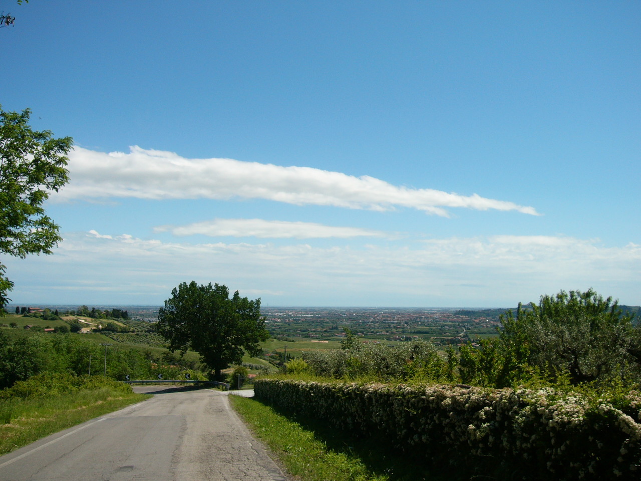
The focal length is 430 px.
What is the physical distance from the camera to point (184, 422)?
16.3 metres

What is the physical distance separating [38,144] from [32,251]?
16.4 feet

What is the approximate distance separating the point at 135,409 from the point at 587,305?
1084 inches

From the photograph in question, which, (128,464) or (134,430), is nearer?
(128,464)

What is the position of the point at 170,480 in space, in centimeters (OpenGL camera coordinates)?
(-266, -425, -764)

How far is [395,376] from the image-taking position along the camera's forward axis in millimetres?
14031

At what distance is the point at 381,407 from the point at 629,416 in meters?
5.64

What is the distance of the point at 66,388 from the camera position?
1190 inches

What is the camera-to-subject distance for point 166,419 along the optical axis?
17.5 m

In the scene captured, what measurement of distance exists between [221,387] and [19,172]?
40.8m

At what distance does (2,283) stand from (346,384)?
46.2ft

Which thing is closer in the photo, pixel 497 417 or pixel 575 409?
pixel 575 409

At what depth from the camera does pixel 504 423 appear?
5766 millimetres

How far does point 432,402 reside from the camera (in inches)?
291

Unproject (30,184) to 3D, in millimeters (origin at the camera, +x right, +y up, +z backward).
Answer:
(-13166, 2538, -19609)

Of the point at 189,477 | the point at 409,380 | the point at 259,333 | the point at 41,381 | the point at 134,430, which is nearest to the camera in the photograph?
the point at 189,477

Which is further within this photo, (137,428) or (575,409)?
(137,428)

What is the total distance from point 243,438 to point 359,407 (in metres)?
4.12

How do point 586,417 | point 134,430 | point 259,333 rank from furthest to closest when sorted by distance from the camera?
point 259,333, point 134,430, point 586,417

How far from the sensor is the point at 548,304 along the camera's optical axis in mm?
28875

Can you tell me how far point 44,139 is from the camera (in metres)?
20.0

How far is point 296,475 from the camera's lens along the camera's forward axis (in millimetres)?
8422

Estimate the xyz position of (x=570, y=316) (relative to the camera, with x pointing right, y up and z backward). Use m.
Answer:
(12.67, -3.88, -21.91)
